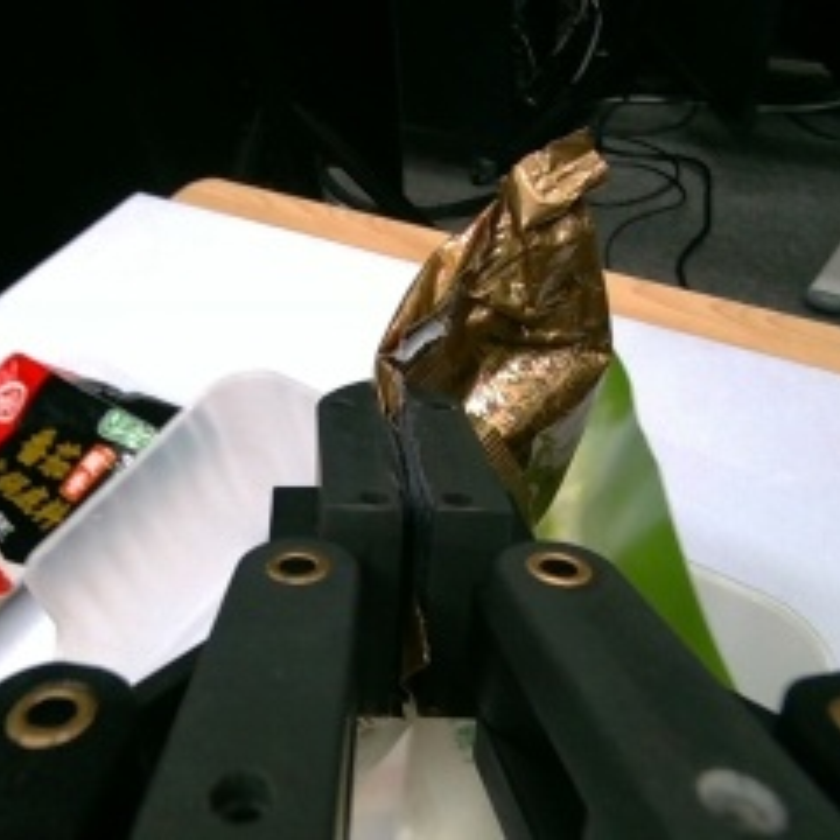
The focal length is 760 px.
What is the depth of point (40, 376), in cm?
45.2
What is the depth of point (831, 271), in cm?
126.6
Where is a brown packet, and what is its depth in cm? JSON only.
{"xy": [495, 341], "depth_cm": 12.0}
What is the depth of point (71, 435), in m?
0.42
